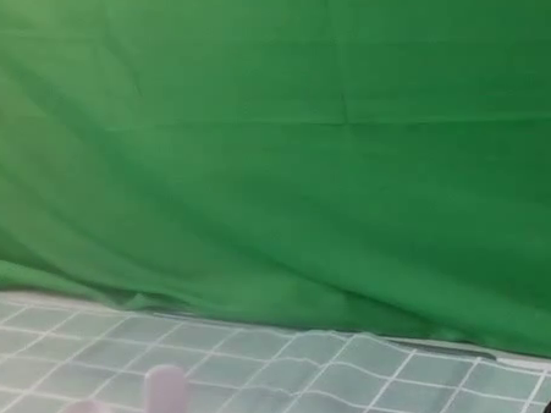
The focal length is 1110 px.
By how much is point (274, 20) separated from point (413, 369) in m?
0.26

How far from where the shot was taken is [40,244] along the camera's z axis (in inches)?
37.41

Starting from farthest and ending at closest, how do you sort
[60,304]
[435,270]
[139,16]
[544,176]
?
[60,304]
[139,16]
[435,270]
[544,176]

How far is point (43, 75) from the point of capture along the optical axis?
0.90 metres

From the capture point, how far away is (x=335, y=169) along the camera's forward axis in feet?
2.61

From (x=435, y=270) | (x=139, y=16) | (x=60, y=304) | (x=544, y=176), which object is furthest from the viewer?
(x=60, y=304)

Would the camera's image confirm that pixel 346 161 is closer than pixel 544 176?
No

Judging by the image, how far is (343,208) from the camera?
0.80 meters

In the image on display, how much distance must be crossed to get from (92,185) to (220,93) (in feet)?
0.49

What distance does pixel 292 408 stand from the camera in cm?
72.2

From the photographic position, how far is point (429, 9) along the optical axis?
72.3 centimetres

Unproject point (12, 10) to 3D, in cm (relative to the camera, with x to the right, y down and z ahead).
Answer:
(-19.9, -15.2, 89.9)

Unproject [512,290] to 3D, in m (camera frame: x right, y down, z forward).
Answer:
(0.162, 0.058, 0.750)

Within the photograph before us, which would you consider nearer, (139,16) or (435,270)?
(435,270)

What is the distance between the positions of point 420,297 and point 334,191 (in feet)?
0.32

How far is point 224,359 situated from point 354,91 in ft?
0.69

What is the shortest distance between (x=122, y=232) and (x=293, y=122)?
189 mm

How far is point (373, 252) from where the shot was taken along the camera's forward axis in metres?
0.80

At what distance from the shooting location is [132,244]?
0.91 m

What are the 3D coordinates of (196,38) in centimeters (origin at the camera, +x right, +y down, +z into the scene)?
(-5.7, -12.2, 82.0)

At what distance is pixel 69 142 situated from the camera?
2.985 ft

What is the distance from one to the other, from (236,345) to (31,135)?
25.0 cm
